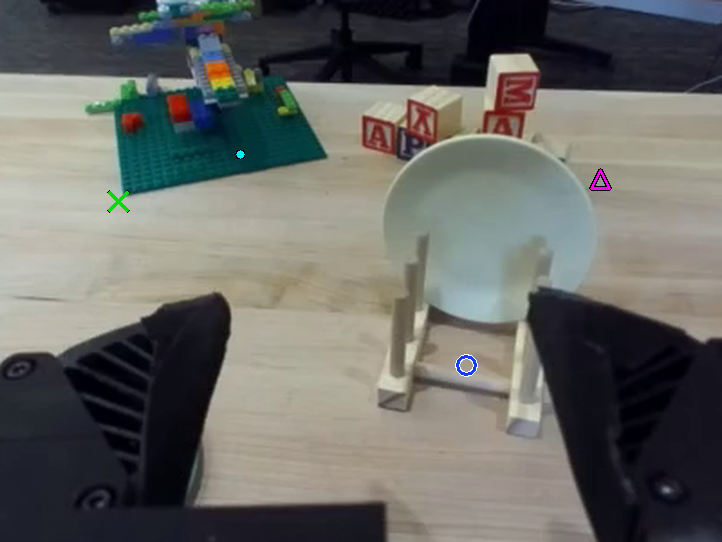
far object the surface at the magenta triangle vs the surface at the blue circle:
the surface at the magenta triangle
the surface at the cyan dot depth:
0.543 metres
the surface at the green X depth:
0.498 metres
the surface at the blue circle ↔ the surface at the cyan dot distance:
0.278 metres
